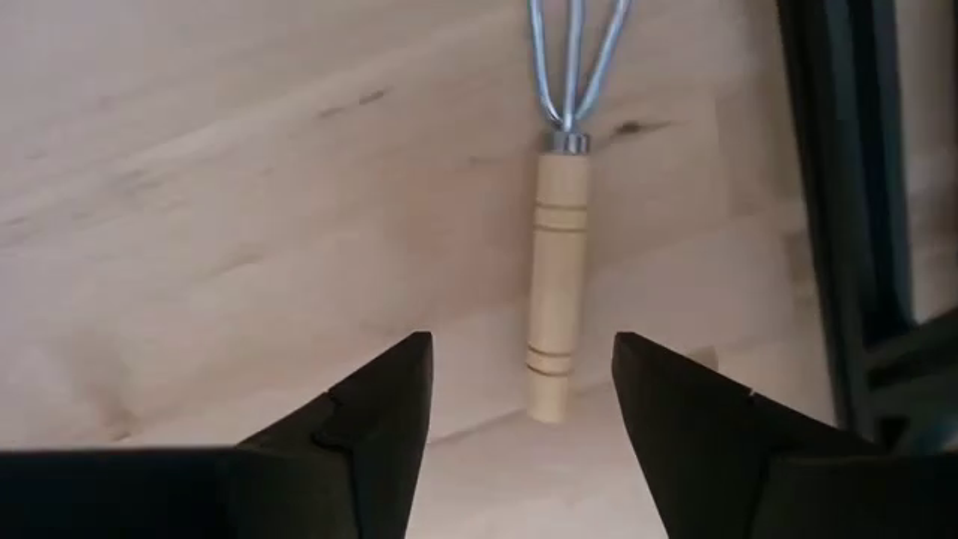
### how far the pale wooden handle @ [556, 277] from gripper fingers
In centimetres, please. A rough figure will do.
Approximately 6cm

